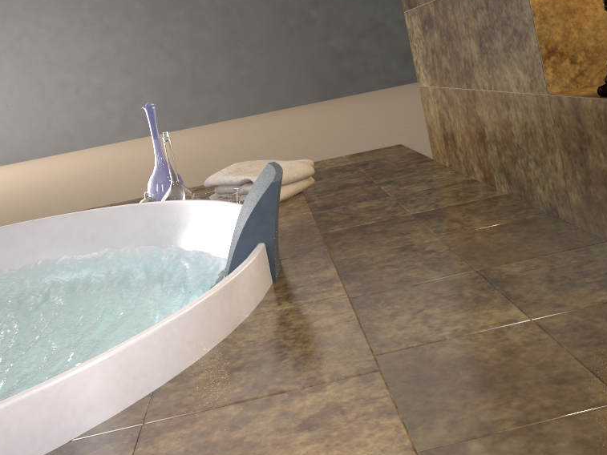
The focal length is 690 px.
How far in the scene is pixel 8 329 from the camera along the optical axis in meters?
1.73

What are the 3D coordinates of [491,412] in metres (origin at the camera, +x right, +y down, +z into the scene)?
(0.28, 0.27, 1.13)

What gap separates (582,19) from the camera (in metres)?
1.79

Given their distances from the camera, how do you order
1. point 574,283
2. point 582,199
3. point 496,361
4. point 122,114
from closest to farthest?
point 496,361, point 574,283, point 582,199, point 122,114

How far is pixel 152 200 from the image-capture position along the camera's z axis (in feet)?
7.93

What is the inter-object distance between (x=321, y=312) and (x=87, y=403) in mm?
431

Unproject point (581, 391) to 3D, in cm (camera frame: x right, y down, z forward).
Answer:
(42, 24, 114)

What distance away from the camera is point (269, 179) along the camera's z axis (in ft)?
5.43

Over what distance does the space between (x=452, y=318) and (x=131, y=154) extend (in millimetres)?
6033

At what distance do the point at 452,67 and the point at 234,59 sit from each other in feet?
23.2

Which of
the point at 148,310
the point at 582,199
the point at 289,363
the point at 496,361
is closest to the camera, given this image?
the point at 289,363

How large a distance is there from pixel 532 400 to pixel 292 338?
38 centimetres

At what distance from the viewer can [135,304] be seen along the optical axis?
1.71m

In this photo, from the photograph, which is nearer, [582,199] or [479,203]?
[582,199]

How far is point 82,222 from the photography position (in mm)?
2445

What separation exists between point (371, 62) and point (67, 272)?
7.85 meters

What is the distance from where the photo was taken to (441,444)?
1.08 metres

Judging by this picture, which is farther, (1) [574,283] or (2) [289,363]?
(1) [574,283]

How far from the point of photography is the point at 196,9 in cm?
913

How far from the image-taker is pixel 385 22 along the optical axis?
9362 millimetres

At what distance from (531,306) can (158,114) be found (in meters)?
8.48

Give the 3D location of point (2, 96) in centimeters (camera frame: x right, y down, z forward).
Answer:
(-408, -173, 920)
